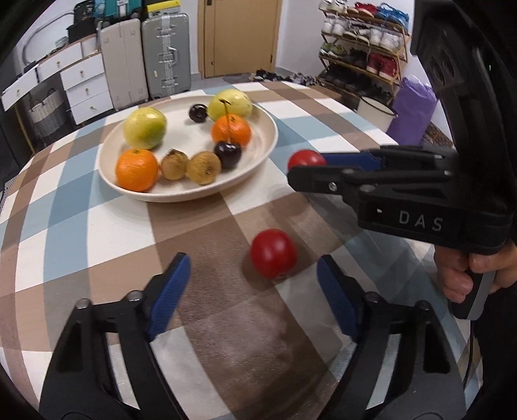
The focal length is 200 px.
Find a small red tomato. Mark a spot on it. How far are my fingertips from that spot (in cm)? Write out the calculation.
Where the fingertips would meet: pixel (252, 254), depth ≈ 13.1 cm
Small red tomato: pixel (273, 254), depth ≈ 11.1 cm
Ahead = object depth − fingertip depth = 11.1 − 13.1 = -2.0 cm
Right of the fingertips ≈ 1.2 cm
Down from the fingertips ≈ -0.5 cm
Total distance = √(ahead² + right² + down²) = √((-2.0)² + 1.2² + (-0.5)²) = 2.4 cm
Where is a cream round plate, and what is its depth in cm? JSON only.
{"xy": [185, 136], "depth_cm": 22.0}
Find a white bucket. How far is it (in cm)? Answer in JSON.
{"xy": [375, 112], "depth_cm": 87.7}
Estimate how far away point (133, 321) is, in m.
0.051
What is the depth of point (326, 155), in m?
0.153
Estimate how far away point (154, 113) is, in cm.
17.4
